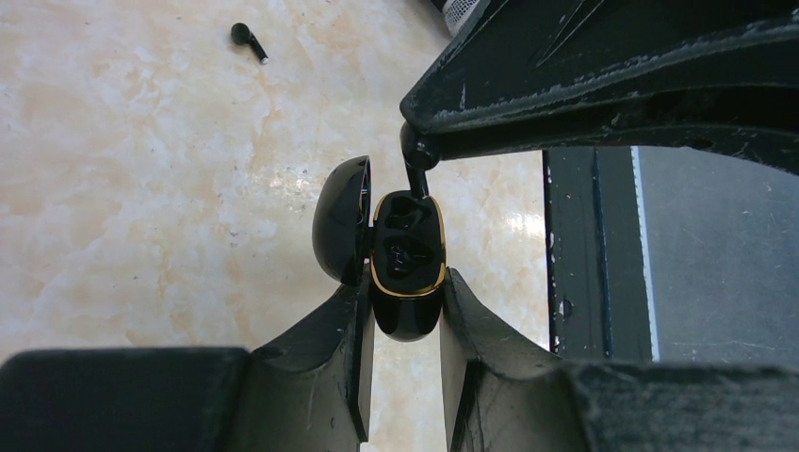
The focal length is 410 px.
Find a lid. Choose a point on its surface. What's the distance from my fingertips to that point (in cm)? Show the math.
Where the fingertips would meet: pixel (406, 279), depth ≈ 14.9 cm
Lid: pixel (345, 197), depth ≈ 11.9 cm
Ahead = object depth - fingertip depth = 11.9 - 14.9 = -3.0 cm
Right of the fingertips ≈ -1.8 cm
Down from the fingertips ≈ -2.8 cm
Straight-line distance = √(ahead² + right² + down²) = √((-3.0)² + (-1.8)² + (-2.8)²) = 4.5 cm
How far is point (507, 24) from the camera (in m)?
0.106
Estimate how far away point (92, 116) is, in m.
0.252
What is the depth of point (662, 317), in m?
0.410
